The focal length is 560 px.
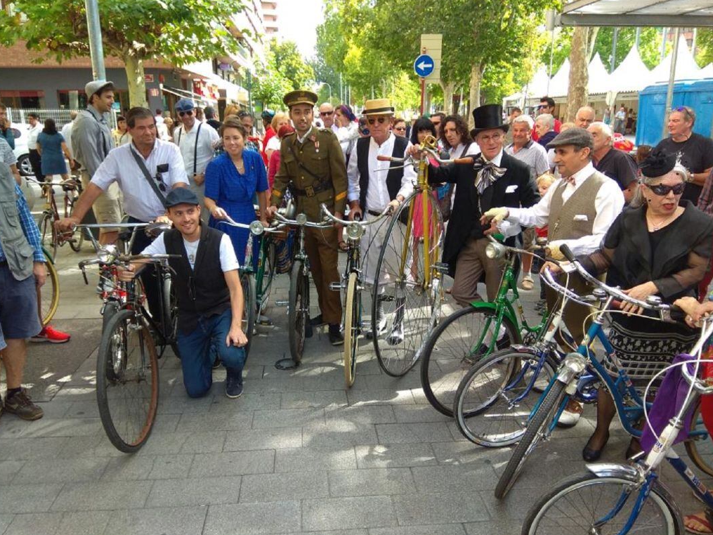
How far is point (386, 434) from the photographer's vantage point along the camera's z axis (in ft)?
11.8

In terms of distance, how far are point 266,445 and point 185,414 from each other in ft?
2.43

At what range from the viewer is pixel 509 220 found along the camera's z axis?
3.98 meters

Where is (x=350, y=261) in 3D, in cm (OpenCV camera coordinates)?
(-5, -5, 424)

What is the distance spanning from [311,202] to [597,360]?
2825 mm

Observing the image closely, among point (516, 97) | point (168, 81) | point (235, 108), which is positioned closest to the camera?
point (235, 108)

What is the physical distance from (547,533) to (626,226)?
66.4 inches

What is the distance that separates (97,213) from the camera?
266 inches

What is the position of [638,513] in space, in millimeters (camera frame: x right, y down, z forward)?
(1101, 960, 2203)

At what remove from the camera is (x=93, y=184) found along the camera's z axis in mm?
4367

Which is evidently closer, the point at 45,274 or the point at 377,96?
the point at 45,274

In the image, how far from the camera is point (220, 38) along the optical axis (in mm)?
10137

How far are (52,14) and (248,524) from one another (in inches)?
339

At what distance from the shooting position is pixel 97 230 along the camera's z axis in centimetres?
784

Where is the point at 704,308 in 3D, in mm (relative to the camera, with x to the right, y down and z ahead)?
(1502, 177, 2431)

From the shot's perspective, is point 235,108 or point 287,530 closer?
point 287,530

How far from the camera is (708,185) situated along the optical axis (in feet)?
15.8

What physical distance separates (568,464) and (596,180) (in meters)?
1.75

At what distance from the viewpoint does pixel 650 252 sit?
2.98m

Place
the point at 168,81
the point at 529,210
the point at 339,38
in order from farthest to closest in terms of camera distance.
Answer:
the point at 339,38 → the point at 168,81 → the point at 529,210

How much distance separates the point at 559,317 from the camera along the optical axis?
9.59ft

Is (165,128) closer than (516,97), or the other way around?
(165,128)

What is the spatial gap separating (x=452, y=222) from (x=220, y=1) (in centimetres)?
693
